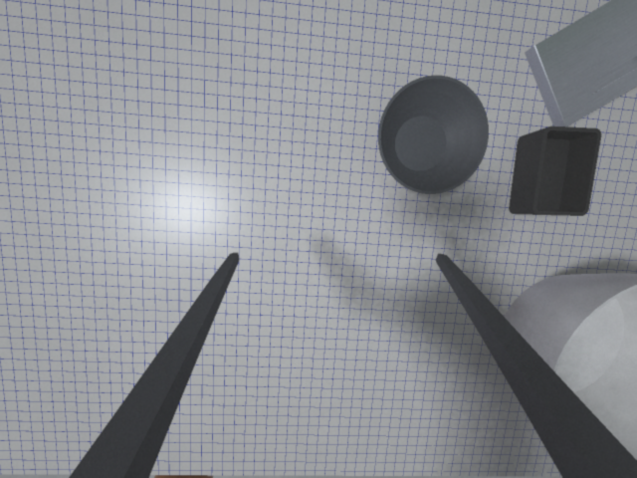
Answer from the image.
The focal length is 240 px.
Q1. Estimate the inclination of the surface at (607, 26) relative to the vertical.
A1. 90°

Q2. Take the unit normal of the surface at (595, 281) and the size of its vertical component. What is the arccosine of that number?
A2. 75°

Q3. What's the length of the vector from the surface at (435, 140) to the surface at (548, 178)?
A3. 0.110 metres

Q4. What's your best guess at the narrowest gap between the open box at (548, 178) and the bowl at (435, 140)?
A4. 0.045 metres

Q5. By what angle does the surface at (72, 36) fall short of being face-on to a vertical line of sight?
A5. 0°

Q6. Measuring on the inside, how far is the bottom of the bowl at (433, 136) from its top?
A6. 0.021 metres

